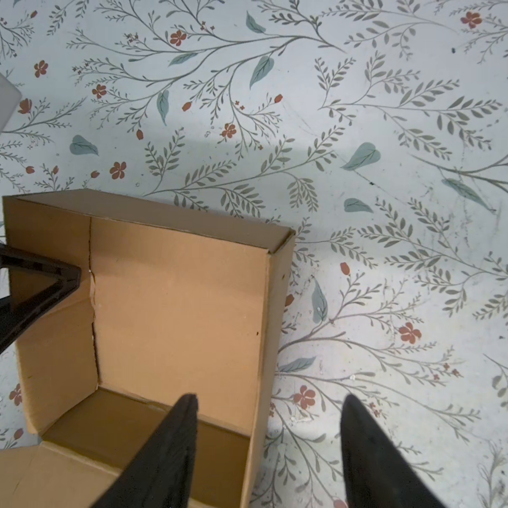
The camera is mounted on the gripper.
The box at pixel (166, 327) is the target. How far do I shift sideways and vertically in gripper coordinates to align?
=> left by 8.0 cm, down by 5.7 cm
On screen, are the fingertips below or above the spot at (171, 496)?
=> above
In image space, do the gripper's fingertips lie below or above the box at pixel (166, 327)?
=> below
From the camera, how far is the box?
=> approximately 21.5 cm
